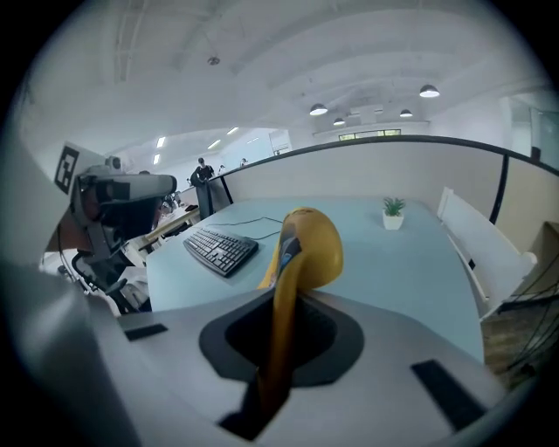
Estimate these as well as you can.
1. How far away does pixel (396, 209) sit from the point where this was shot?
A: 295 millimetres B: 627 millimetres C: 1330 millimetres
A
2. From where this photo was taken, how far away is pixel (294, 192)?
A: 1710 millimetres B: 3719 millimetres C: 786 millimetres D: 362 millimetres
C
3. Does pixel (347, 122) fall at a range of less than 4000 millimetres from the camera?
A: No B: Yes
A
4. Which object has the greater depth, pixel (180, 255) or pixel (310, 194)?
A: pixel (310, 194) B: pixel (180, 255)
A
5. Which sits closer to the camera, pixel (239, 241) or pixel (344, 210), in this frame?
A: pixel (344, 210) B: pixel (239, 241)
B
